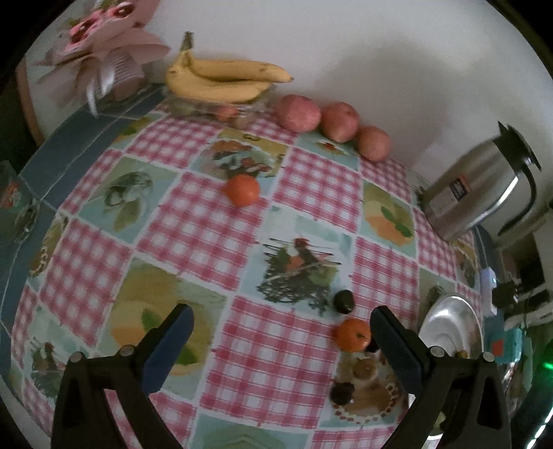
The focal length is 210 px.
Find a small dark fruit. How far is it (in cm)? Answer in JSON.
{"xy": [344, 303], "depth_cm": 20.7}
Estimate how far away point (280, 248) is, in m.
0.237
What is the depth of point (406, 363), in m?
0.064
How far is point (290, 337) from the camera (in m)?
0.197
